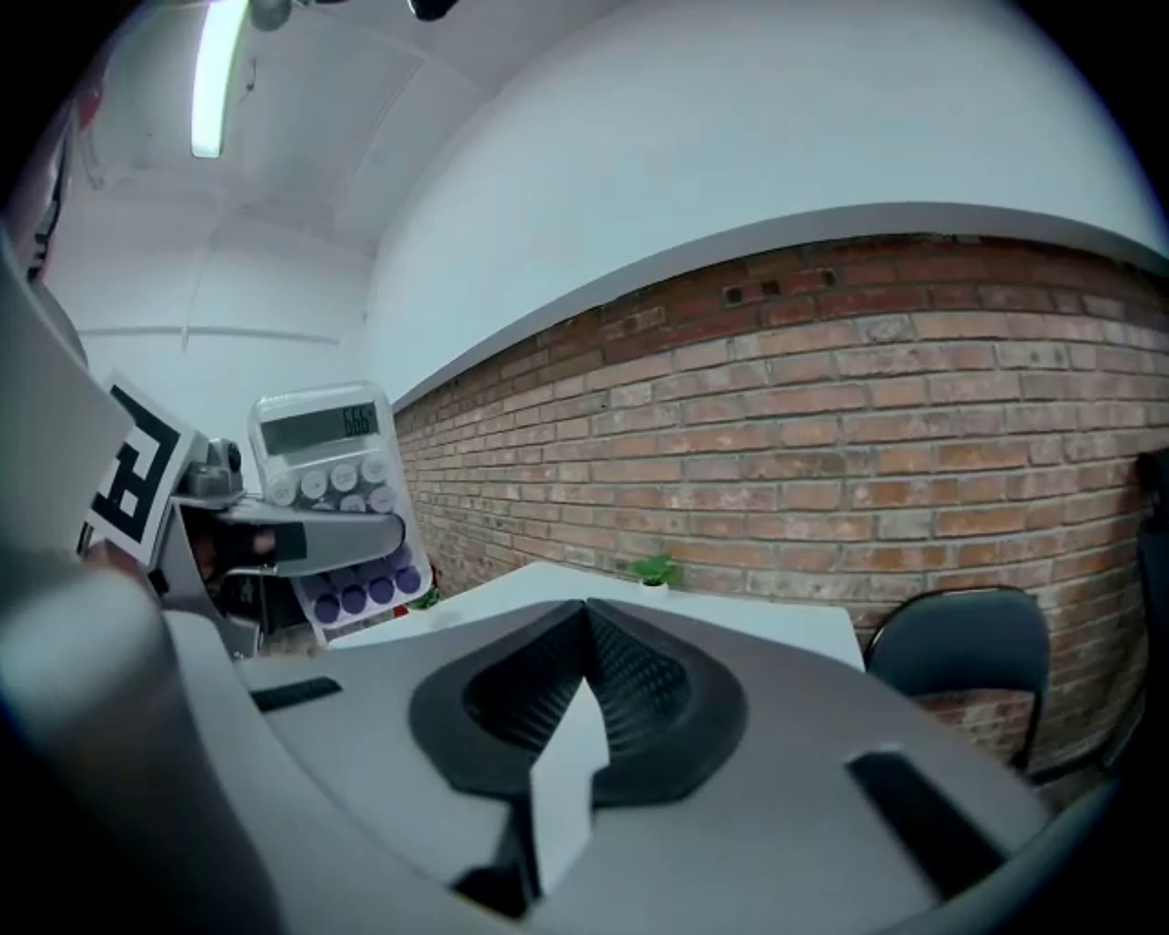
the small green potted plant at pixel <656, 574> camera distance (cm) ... 53.4
